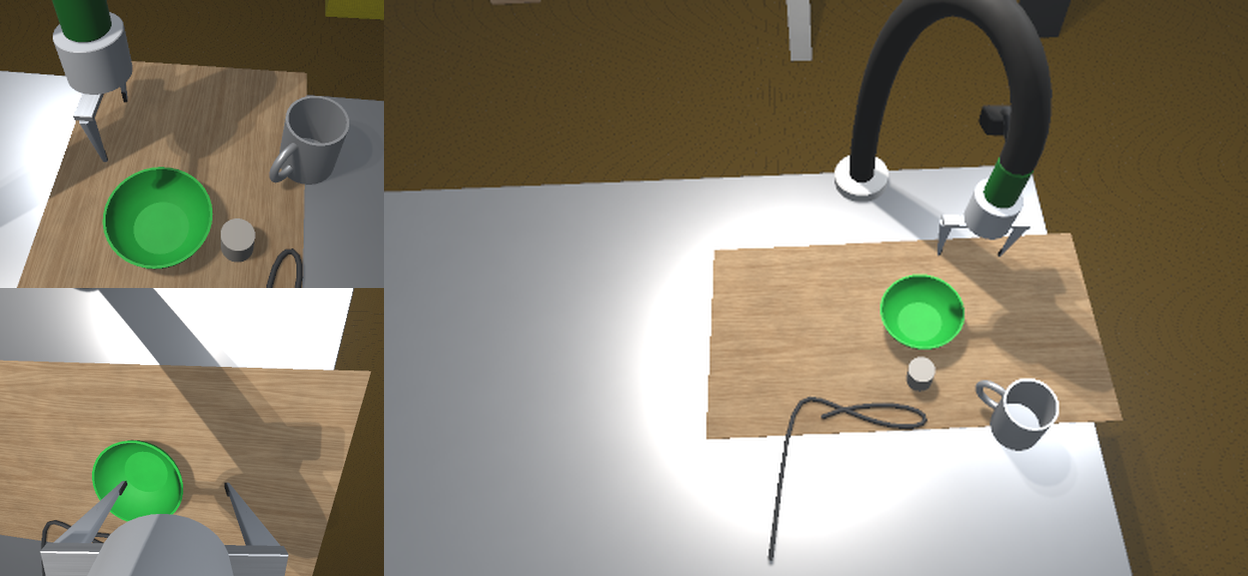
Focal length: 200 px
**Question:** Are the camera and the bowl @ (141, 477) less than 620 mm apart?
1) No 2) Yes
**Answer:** 2)

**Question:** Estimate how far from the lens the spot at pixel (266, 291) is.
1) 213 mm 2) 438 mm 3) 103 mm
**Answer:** 1)

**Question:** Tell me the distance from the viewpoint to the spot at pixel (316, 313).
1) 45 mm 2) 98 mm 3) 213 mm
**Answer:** 3)

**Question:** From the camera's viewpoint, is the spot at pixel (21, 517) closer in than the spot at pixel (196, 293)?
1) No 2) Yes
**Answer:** 1)

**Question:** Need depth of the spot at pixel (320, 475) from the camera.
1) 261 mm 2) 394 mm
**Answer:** 1)

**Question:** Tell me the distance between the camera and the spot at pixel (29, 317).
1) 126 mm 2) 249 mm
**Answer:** 2)

